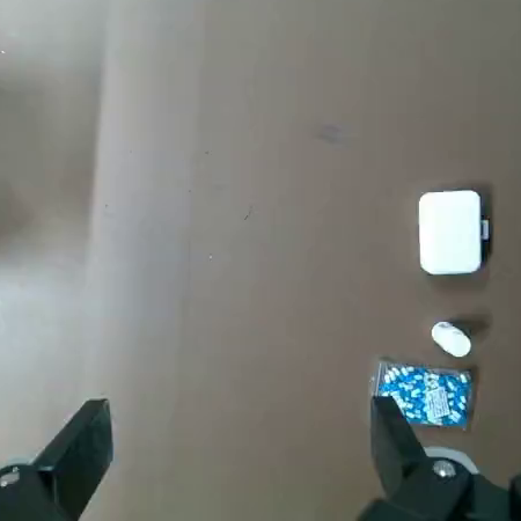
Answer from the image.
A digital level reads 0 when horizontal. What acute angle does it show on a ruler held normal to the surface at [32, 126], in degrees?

90

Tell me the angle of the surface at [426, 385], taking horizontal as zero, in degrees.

7

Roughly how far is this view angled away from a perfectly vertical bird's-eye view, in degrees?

8

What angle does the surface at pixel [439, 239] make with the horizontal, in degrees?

16

